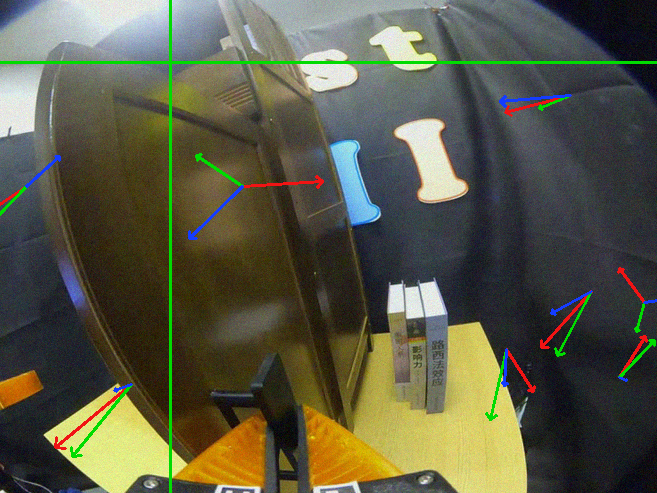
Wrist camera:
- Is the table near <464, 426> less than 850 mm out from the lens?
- Yes.
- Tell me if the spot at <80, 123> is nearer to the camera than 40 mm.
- No.
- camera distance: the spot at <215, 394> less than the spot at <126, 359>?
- No.
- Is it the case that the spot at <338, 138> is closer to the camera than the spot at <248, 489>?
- No.
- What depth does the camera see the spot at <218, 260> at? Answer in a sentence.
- The spot at <218, 260> appears at a camera distance of 173 mm.
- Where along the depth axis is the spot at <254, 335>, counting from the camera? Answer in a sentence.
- The distance from the camera to the spot at <254, 335> is 194 mm.
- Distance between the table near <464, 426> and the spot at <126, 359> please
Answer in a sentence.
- The spot at <126, 359> lies at a distance from the table near <464, 426> of about 523 mm.
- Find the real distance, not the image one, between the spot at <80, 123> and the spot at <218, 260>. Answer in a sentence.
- The Euclidean distance from the spot at <80, 123> to the spot at <218, 260> measures 127 mm.
